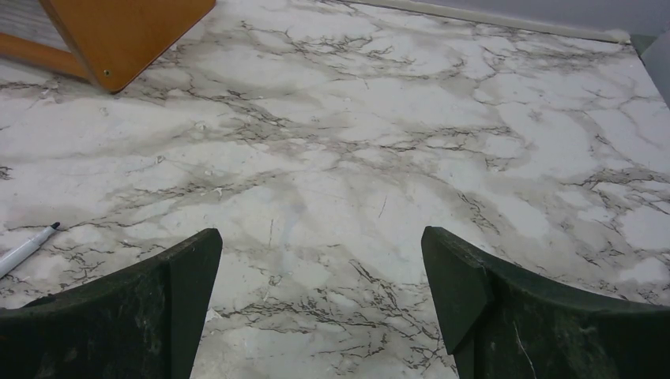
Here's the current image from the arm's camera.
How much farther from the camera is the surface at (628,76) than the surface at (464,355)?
Looks like 27.0 cm.
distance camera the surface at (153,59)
It's roughly 33.0 cm from the lens.
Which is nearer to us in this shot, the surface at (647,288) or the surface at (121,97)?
It looks like the surface at (647,288) is nearer.
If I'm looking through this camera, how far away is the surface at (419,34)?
The surface at (419,34) sits about 39.4 cm away.
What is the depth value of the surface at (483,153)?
The surface at (483,153) sits about 29.2 cm away.
